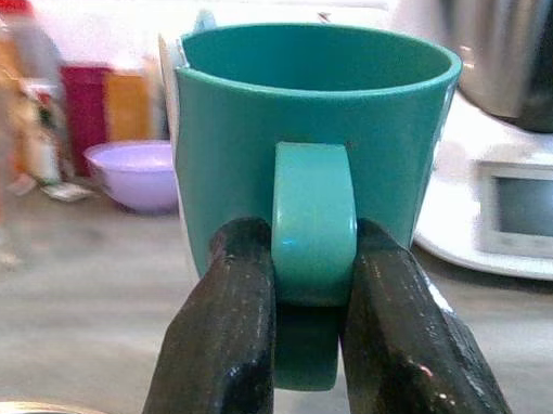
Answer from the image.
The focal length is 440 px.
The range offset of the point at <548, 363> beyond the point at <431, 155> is 15.3 cm.
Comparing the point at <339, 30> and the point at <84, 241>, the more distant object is the point at <84, 241>.
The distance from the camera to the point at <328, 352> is 8.7 cm.
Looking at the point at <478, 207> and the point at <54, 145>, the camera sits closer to the point at <478, 207>.
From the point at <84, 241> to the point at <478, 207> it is 35.6 cm.
